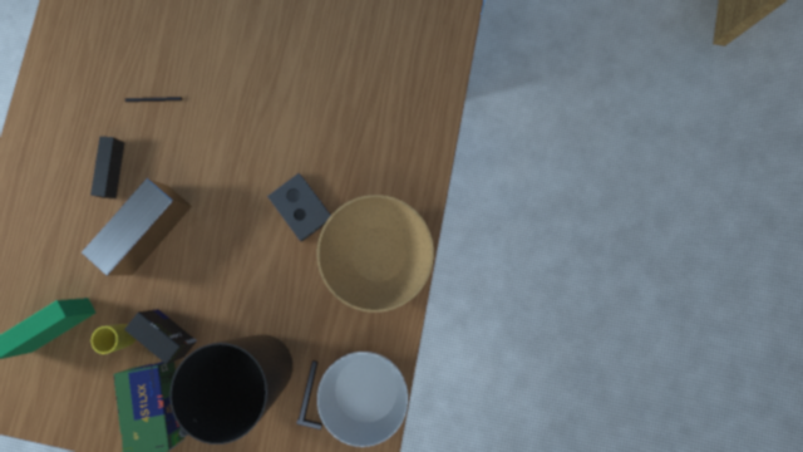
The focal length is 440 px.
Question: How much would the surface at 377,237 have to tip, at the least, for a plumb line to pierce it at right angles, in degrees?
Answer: 0

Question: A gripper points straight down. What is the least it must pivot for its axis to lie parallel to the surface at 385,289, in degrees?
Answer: 55

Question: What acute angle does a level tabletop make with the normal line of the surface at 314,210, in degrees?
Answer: 89

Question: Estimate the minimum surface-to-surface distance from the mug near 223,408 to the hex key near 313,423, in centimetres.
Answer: 2.1

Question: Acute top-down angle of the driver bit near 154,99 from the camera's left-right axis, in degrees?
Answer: 1

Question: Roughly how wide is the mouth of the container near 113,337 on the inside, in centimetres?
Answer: 2.9

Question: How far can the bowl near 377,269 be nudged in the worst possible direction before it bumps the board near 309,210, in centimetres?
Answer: 2.0

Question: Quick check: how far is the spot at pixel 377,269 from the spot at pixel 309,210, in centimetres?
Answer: 11.4

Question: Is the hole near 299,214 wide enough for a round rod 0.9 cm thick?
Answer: Yes

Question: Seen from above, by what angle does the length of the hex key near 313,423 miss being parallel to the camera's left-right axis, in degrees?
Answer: 78

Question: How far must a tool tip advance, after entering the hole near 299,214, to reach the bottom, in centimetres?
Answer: 1.0

